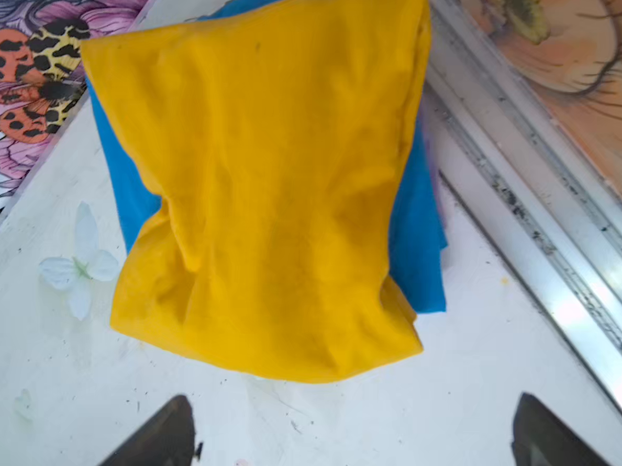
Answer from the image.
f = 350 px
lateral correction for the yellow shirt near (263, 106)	left
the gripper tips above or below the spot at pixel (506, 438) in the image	above
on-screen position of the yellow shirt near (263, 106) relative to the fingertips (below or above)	above
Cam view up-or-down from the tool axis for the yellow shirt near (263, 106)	up
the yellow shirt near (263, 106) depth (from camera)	7.4 in
